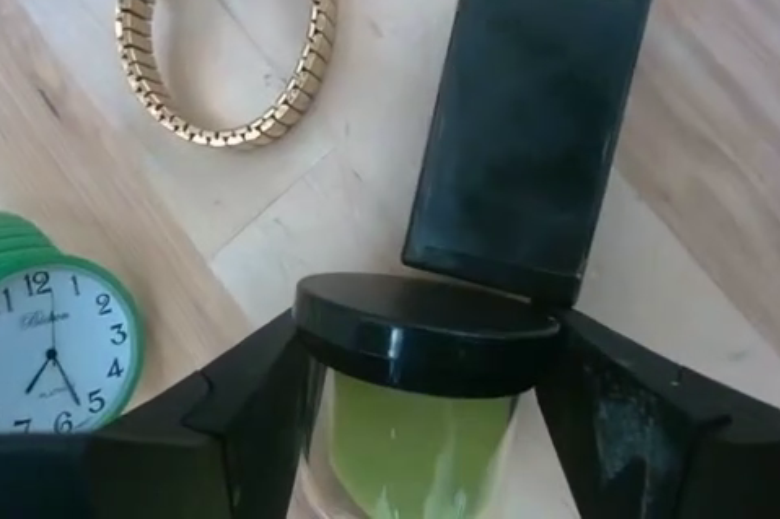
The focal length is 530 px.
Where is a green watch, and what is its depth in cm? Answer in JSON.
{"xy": [10, 329], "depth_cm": 10.7}
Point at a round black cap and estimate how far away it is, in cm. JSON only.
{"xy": [424, 337], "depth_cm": 7.4}
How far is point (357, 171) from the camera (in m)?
0.12
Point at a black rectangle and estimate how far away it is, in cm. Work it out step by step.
Position in the image: (549, 21)
Opposite edges: (437, 103), (616, 143)
Size in the image = sqrt((616 - 437)^2 + (143 - 103)^2) = 183 px
Real size: about 3.3 cm
Distance = focal length * real size / size in the image = 530 * 3.3 / 183 = 9.6 cm
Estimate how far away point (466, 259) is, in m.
0.10
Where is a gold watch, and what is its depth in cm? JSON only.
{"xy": [267, 127], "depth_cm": 12.0}
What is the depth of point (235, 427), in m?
0.06
